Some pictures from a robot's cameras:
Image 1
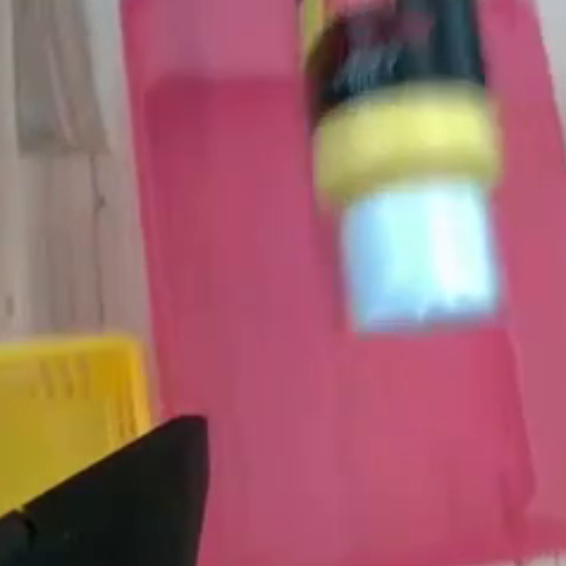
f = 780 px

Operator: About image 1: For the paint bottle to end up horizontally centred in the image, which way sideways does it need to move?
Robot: left
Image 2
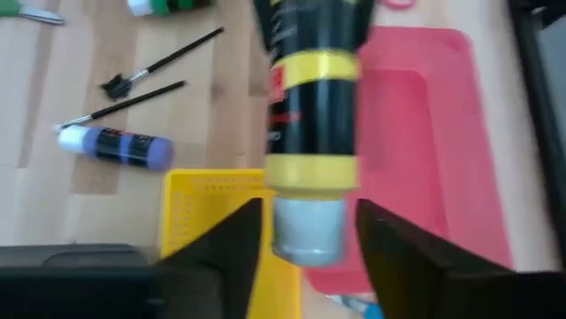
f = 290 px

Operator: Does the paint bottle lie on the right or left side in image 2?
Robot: left
